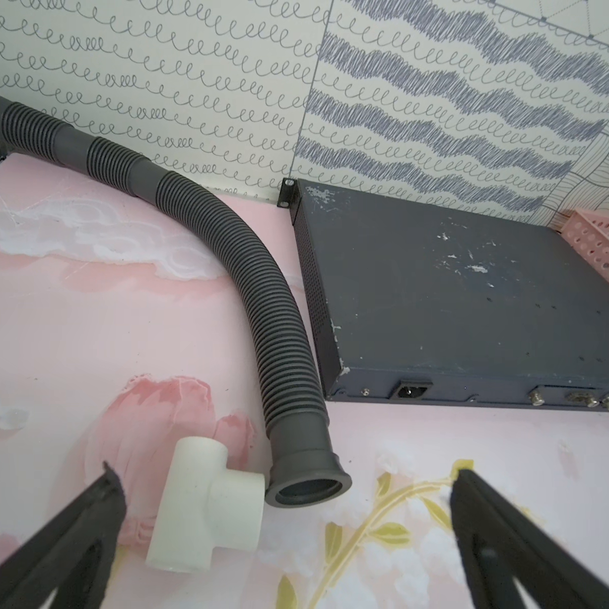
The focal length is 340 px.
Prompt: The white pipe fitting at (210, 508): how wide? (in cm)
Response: Somewhere near 5.9 cm.

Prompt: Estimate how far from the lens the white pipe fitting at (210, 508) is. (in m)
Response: Looks like 0.193 m.

